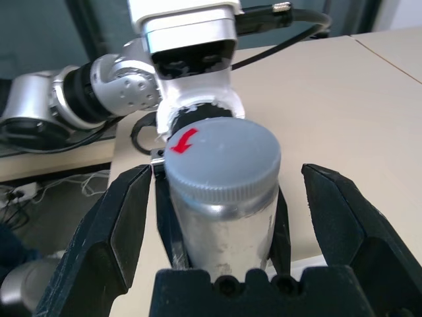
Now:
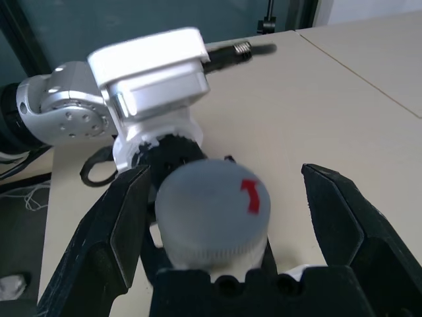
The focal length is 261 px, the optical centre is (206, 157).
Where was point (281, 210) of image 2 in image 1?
hidden
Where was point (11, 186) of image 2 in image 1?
[72, 172]
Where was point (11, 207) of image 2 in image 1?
[70, 191]
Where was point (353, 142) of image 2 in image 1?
[404, 144]
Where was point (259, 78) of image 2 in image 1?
[307, 80]
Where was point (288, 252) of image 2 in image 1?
hidden
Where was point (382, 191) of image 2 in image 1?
out of view
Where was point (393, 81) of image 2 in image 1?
out of view
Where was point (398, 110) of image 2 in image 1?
out of view
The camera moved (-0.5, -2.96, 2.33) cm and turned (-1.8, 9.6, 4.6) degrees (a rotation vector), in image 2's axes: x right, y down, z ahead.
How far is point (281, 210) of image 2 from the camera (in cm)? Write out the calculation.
In image 1: hidden, so can't triangulate
Depth by eye ≈ 31.2 cm
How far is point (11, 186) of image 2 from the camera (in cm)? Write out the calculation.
In image 1: (72, 172)
Lens distortion: small
Without the rotation = (72, 172) rotated by (1.8, -9.6, -4.6) degrees = (13, 179)
Disparity in y = 179 - 186 = -7 px, too small to triangulate
Depth by eye ≈ 113.3 cm
